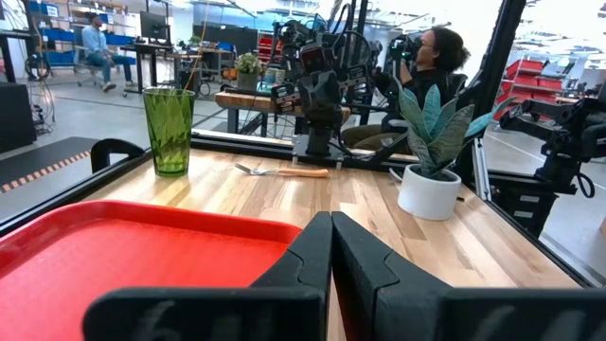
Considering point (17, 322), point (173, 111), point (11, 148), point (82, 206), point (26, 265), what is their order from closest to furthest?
point (17, 322) → point (26, 265) → point (82, 206) → point (173, 111) → point (11, 148)

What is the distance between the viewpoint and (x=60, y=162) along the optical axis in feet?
8.713

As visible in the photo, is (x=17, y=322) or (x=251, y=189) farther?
(x=251, y=189)

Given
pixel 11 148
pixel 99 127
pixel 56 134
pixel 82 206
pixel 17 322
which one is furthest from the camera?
pixel 99 127

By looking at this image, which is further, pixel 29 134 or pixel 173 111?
pixel 29 134

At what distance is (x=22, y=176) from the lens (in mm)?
2326

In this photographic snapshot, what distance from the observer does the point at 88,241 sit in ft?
1.258

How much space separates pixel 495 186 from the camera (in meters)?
0.764

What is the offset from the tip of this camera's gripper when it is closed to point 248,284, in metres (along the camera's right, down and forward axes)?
(-0.074, 0.107, 0.235)

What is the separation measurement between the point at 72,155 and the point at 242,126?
1.878 m

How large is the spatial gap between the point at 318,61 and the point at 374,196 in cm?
29.2

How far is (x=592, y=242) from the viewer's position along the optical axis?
8.022 feet

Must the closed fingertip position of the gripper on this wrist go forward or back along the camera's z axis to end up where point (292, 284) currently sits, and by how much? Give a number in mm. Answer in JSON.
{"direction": "back", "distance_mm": 51}

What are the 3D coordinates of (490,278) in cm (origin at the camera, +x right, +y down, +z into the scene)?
(25.3, 14.4, 41.6)

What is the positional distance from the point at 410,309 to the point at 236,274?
34.3 cm

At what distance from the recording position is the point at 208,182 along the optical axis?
60.0 cm

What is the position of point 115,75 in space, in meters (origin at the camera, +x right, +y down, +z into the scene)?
(-3.525, -1.823, 5.655)

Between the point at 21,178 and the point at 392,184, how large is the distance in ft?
9.361

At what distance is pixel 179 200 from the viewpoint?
51.8 cm

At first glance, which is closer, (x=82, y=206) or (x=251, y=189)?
(x=82, y=206)

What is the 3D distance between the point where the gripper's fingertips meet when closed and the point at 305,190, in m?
0.511

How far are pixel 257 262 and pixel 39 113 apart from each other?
173.45 inches

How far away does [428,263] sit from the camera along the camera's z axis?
43.2 centimetres

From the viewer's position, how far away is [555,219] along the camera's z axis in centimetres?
281.1

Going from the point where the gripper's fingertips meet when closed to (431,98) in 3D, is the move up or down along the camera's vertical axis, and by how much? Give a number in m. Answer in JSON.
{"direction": "up", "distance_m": 0.165}

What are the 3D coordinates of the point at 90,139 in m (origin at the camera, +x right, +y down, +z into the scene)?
(-2.338, -0.364, 3.304)

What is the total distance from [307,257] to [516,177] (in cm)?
89.0
